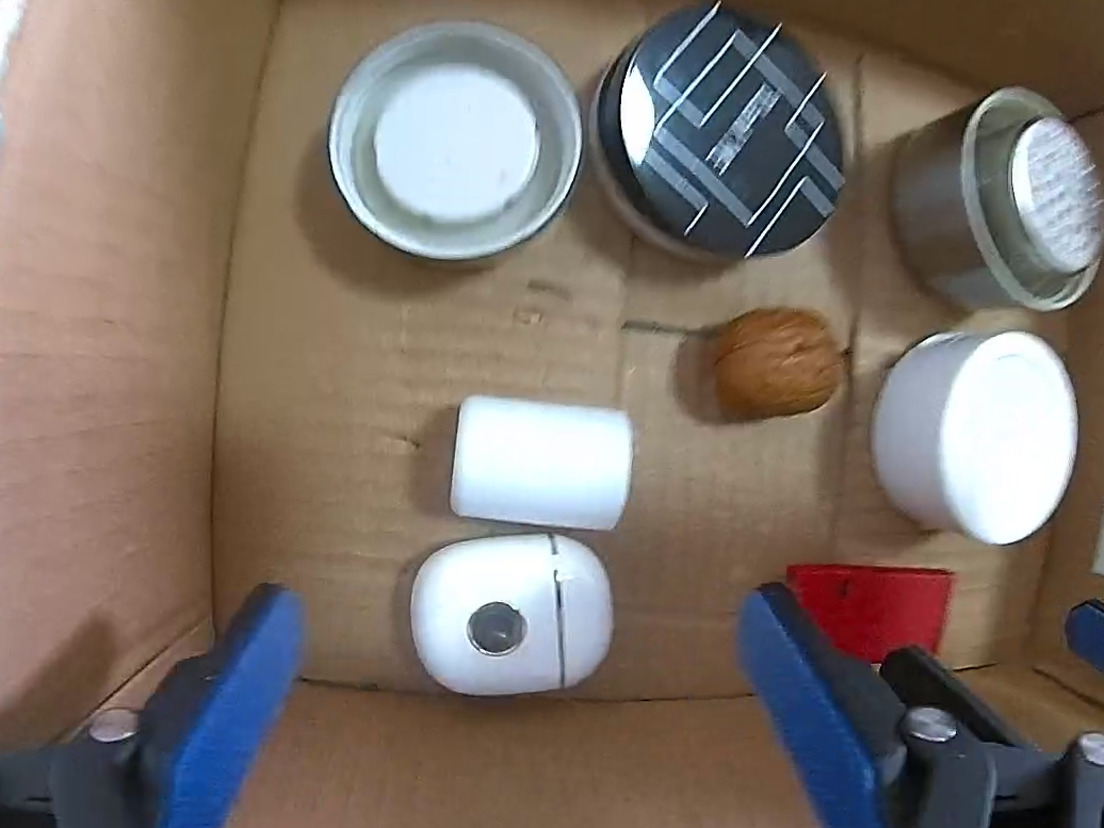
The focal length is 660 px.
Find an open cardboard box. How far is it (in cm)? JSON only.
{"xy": [109, 282], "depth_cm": 11.5}
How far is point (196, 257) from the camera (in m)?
0.155
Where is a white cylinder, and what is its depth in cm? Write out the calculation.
Pixel: (542, 461)
Endpoints: (453, 455), (632, 474)
Apparent size = √((632 - 453)² + (474 - 455)²) = 180 px
Physical size ≈ 4.4 cm
Depth = focal length · physical size / apparent size = 660 · 4.4 / 180 = 16.1 cm
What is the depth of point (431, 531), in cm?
18.7
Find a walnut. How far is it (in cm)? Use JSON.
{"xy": [779, 360], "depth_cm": 17.0}
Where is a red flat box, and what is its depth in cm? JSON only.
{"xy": [871, 605], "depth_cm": 18.7}
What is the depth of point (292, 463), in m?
0.183
